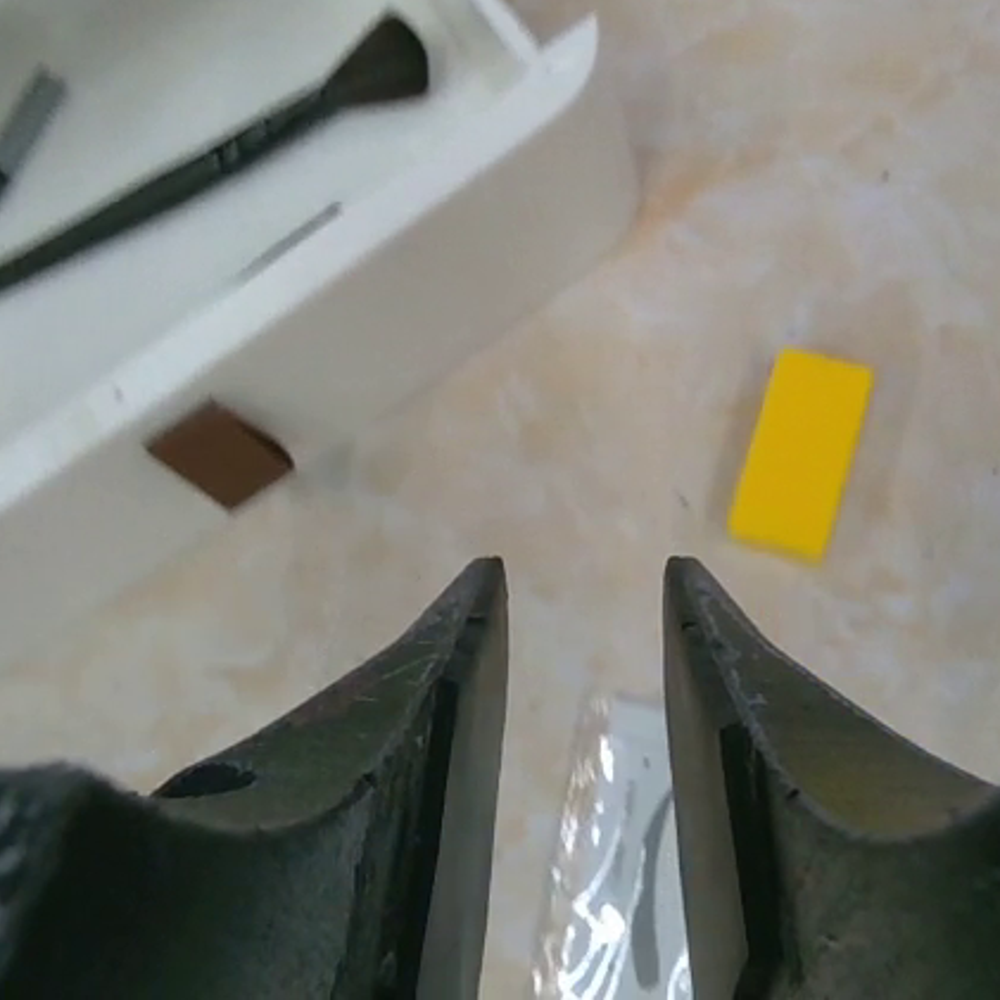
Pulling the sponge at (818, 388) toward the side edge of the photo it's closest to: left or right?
Right

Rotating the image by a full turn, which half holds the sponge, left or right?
Right

